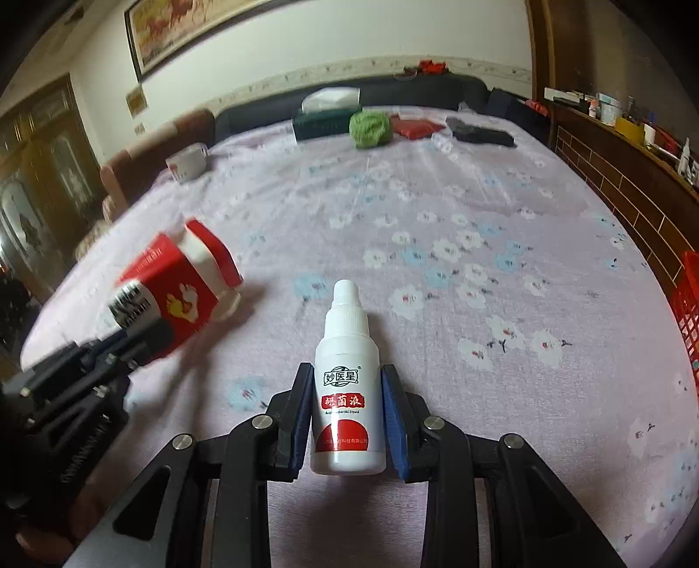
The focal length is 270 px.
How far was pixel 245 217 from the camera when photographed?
275mm

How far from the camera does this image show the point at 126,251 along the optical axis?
29.9 centimetres

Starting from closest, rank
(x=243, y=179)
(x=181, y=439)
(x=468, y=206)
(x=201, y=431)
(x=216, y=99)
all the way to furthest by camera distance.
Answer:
(x=181, y=439) → (x=201, y=431) → (x=468, y=206) → (x=243, y=179) → (x=216, y=99)

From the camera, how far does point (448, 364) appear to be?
0.432 ft

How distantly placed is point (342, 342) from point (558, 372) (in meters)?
0.12

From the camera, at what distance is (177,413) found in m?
0.13

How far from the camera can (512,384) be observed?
0.380 ft

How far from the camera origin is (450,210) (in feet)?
0.74

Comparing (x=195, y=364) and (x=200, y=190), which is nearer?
(x=195, y=364)

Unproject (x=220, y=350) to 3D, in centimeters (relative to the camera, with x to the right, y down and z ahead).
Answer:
(-8.0, 3.1, 15.9)

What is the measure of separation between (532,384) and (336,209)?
0.22 meters

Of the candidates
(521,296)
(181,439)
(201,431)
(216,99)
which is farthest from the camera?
(216,99)

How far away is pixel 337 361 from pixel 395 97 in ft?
5.08

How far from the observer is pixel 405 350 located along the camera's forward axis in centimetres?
14.2

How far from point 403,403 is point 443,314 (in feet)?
0.27

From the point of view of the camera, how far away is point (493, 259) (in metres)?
0.18

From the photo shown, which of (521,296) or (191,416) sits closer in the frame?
(191,416)

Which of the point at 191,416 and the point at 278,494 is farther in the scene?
the point at 191,416

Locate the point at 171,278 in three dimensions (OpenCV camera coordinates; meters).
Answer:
(-0.103, -0.014, 0.136)

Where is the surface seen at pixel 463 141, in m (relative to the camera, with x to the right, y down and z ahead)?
(0.202, -0.272, 0.365)

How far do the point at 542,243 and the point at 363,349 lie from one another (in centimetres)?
19.0

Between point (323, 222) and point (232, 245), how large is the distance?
9.0 centimetres

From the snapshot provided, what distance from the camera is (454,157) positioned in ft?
1.03
